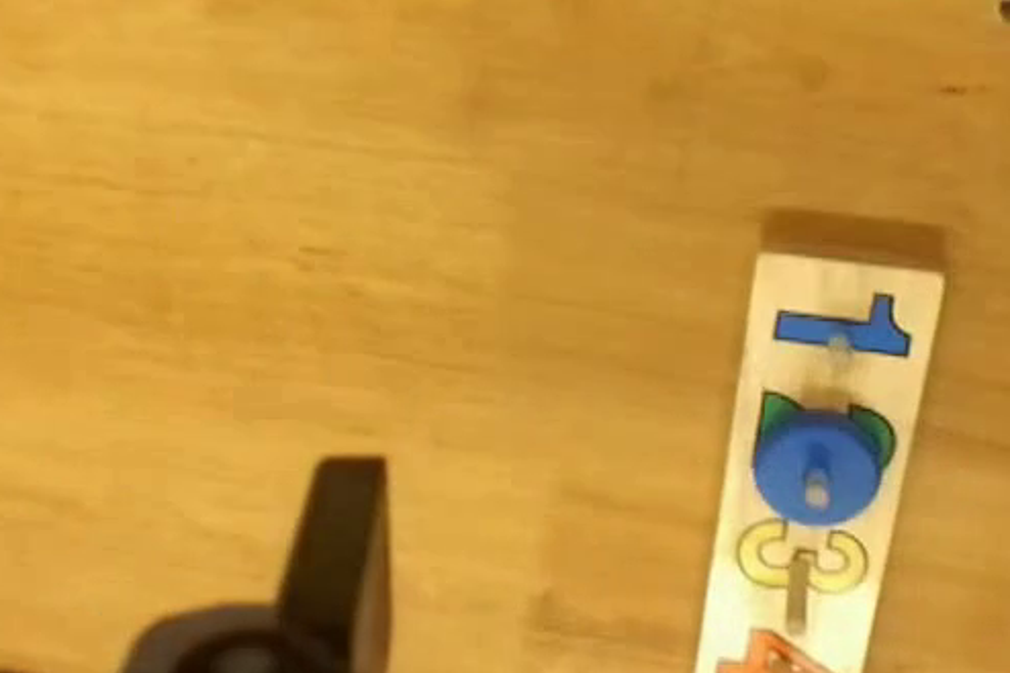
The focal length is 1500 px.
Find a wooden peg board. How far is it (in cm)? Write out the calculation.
Pixel: (822, 299)
Edges: (720, 514), (891, 544)
Size in the image = sqrt((891 - 720)^2 + (544 - 514)^2) = 174 px
Physical size ≈ 5.4 cm
Depth = focal length * physical size / size in the image = 1500 * 5.4 / 174 = 46.6 cm
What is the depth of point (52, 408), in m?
0.520
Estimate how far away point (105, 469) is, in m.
0.528
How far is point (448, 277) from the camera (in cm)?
46.6
